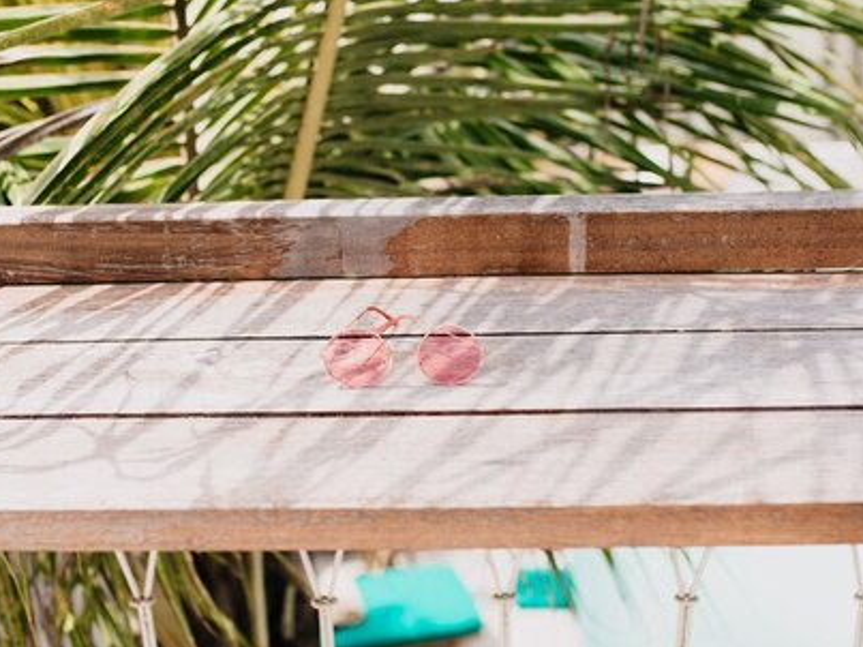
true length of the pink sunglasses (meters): 0.14
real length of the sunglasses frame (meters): 0.15
